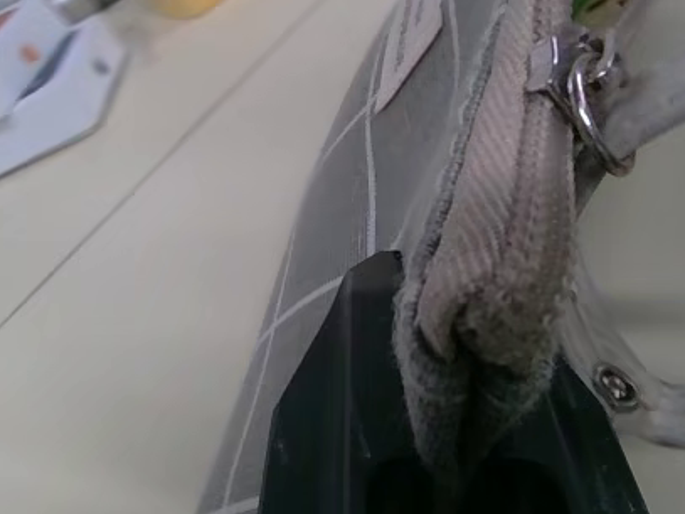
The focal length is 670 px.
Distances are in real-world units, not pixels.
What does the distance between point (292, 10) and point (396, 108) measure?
233 millimetres

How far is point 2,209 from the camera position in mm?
317

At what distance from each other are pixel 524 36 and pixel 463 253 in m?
0.027

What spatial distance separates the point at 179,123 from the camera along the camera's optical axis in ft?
0.996

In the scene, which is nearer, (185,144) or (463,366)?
(463,366)

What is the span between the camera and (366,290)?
76 mm

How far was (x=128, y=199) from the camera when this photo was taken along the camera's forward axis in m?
0.270

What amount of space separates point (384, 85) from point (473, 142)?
9.3cm

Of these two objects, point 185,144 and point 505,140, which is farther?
point 185,144

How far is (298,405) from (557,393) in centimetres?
2.5

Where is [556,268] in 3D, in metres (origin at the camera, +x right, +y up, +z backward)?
(0.019, -0.001, -0.058)

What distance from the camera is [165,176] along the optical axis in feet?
0.890

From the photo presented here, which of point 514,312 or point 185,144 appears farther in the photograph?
point 185,144

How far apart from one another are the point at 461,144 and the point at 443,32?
76 mm

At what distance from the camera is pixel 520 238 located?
0.058 metres

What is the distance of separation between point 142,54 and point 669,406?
1.232ft

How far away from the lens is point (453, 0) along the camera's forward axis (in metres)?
0.134

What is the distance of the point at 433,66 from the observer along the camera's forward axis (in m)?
0.131

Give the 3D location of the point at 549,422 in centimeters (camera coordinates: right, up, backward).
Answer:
(1.9, -1.5, -6.2)

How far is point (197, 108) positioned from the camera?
0.308 meters

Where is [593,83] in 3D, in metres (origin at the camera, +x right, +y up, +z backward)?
(0.024, 0.017, -0.062)
